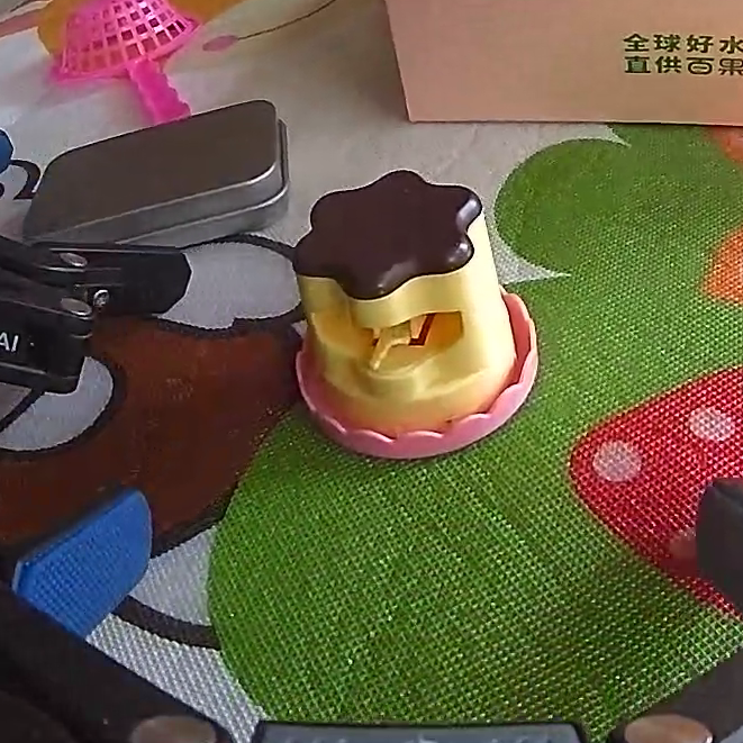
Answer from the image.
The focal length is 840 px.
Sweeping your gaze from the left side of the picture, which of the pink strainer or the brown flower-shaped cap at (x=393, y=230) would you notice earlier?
The pink strainer.

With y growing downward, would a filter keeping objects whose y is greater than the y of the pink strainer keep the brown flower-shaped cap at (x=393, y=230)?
Yes.

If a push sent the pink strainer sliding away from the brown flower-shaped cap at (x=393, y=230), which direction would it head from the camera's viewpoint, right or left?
Left.

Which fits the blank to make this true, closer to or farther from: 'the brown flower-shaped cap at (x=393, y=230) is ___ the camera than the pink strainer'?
Closer to.

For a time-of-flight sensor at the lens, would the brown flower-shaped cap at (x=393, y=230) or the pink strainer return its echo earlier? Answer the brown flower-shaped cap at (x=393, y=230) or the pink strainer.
The brown flower-shaped cap.

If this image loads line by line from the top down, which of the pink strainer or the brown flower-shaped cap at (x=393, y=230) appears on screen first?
The pink strainer.

